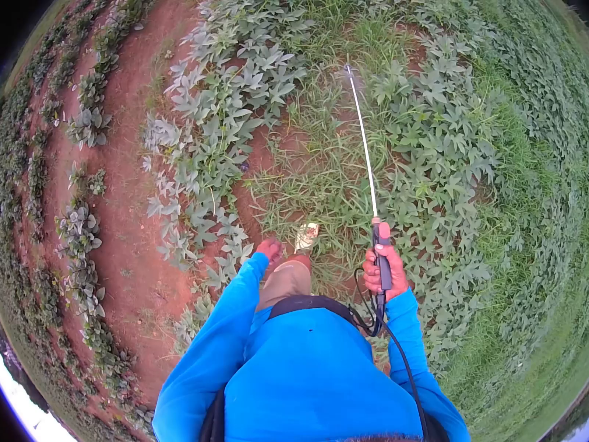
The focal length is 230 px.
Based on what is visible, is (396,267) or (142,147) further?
(142,147)

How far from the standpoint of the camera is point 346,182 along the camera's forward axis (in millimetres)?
1151

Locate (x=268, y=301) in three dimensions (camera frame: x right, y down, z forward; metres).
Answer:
(-0.076, 0.225, 0.607)

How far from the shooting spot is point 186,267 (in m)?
1.219

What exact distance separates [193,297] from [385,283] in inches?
48.92

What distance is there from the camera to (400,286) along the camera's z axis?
1.312 ft

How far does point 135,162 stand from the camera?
1.315 metres

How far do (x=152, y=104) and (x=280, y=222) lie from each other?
132.5 centimetres

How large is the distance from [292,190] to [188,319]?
932 mm

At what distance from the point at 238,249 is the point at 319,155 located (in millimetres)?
645

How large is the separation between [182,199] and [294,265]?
910 mm

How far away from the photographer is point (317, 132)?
1194mm

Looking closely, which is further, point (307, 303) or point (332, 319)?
point (307, 303)

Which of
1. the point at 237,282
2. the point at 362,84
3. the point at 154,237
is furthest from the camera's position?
the point at 154,237

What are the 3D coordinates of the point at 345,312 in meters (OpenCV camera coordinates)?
(0.133, 0.242, 0.557)

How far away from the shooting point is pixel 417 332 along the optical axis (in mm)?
382

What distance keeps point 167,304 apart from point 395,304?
1625 mm

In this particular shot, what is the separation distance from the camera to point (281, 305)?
578 mm

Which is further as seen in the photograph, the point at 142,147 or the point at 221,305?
the point at 142,147

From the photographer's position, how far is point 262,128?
1.130m

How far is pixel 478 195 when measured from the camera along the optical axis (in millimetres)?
1170

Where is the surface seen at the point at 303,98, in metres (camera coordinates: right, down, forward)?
(0.045, -0.728, 1.203)

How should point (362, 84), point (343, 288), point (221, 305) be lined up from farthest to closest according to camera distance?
point (343, 288), point (362, 84), point (221, 305)
